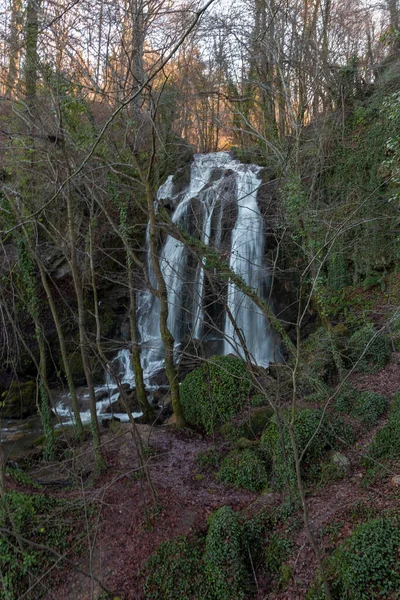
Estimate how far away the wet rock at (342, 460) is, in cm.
560.0
